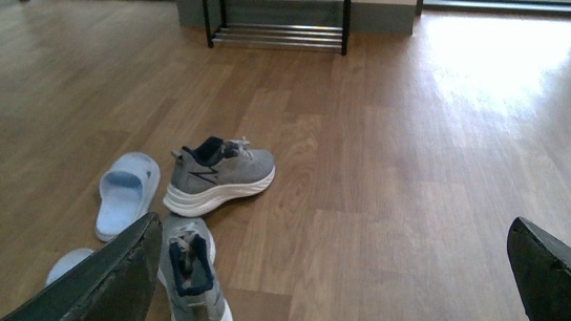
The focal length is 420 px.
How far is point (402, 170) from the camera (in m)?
0.904
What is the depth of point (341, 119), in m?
1.090
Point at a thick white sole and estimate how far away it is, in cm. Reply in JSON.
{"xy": [186, 205], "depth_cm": 71.3}
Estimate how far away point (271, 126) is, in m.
1.065
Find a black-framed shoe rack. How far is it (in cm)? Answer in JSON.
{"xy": [312, 35], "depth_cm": 161.2}
